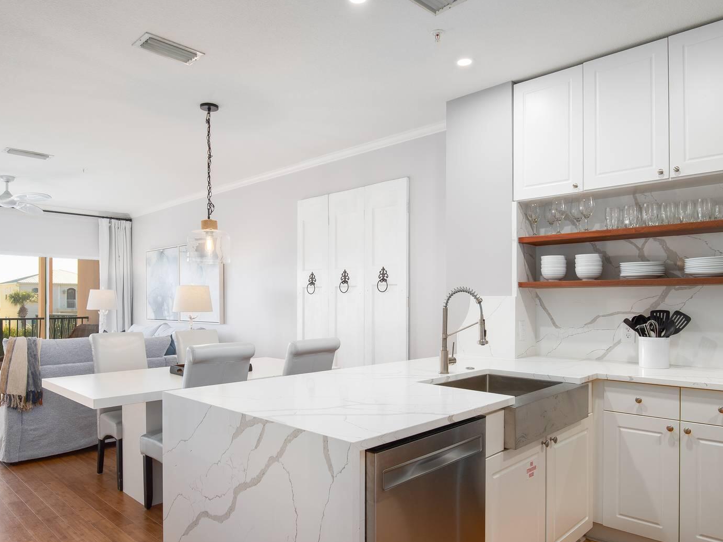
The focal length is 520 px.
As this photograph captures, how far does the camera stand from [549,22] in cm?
264

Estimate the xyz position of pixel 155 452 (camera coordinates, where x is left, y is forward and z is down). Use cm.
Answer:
(116, 282, 103)

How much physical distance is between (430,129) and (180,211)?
4.19 meters

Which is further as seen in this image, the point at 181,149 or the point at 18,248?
the point at 18,248

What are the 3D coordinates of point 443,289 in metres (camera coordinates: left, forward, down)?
(-0.62, 3.91, 0.15)

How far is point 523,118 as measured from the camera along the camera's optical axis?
10.6 feet

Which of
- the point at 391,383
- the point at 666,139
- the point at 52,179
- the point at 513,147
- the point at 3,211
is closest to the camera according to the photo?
the point at 391,383

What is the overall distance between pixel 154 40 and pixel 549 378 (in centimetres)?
265

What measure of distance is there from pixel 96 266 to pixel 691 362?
351 inches

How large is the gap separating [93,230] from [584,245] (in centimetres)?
719

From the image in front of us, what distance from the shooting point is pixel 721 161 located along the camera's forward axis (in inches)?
101

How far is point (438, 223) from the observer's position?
3.95m

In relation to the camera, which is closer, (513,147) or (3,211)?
(513,147)

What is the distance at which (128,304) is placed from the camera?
793cm

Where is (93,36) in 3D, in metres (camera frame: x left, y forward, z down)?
(1.37, 2.69, -1.19)

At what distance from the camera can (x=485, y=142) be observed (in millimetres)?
3388

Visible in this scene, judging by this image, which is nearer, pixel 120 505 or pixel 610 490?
pixel 610 490

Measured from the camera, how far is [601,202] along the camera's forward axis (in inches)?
126

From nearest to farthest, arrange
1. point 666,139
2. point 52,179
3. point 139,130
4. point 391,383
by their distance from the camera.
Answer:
point 391,383 → point 666,139 → point 139,130 → point 52,179

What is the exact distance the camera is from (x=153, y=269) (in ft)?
24.2

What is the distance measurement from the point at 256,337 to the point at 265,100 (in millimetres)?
2882

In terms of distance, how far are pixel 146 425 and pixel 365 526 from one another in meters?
2.25

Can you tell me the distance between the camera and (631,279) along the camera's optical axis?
110 inches
